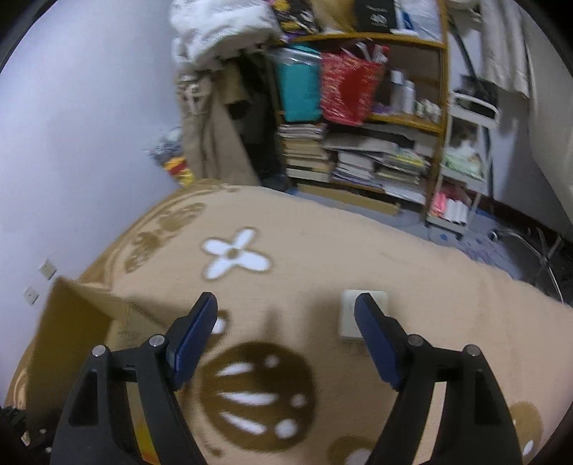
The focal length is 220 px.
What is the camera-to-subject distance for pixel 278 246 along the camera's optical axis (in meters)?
0.289

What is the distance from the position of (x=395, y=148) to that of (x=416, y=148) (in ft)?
0.313

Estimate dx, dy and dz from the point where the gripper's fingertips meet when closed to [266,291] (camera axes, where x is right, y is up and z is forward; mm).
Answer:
(-21, -23, 111)

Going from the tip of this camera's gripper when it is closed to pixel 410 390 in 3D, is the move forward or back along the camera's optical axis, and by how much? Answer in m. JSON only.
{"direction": "back", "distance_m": 0.082}

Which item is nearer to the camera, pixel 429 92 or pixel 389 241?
pixel 389 241

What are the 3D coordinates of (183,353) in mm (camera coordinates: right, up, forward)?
(-38, -44, 68)

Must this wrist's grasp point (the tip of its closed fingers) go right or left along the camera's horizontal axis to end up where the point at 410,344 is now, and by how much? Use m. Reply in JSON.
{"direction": "right", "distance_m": 0.047}

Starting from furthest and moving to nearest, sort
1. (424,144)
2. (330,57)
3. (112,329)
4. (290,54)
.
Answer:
(424,144)
(290,54)
(330,57)
(112,329)

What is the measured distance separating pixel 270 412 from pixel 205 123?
3.374ft

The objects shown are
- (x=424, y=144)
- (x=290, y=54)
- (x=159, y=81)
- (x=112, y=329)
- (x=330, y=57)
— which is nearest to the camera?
(x=112, y=329)

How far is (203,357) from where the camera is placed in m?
0.192

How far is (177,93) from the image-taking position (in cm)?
77.0

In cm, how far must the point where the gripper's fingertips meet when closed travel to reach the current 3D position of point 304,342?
9.4

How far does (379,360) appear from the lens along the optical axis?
7.6 centimetres

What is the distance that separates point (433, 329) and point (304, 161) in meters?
0.888

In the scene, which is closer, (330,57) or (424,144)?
(330,57)

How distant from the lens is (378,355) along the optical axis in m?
0.078

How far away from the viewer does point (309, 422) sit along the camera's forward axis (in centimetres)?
14.0

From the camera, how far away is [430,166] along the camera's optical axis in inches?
27.86

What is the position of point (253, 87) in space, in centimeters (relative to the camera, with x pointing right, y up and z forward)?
(-15.2, 71.0, 86.1)

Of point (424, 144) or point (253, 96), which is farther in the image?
point (253, 96)

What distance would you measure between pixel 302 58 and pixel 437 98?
22.46 inches

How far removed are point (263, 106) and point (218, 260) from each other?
0.937m

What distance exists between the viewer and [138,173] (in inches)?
36.65

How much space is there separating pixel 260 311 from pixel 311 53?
831 millimetres

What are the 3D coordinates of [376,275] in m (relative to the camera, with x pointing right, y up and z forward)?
(0.106, -0.044, 0.240)

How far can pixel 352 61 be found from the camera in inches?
19.42
